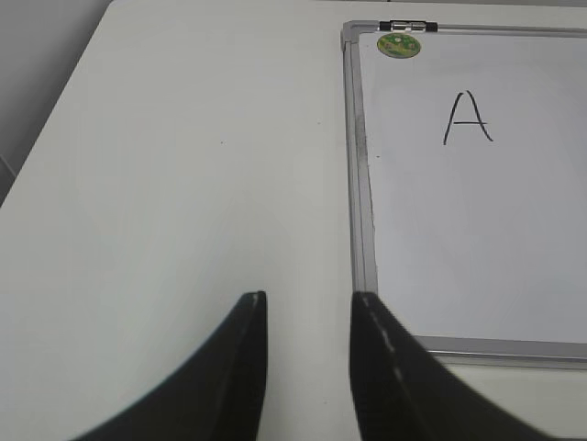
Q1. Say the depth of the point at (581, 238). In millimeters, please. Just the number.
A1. 420

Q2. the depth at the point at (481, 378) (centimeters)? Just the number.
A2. 34.8

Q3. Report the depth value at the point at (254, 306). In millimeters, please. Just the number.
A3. 109

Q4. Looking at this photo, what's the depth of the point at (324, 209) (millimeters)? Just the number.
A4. 444

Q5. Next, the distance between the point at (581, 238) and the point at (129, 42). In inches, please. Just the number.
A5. 23.1

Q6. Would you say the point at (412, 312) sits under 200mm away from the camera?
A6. no

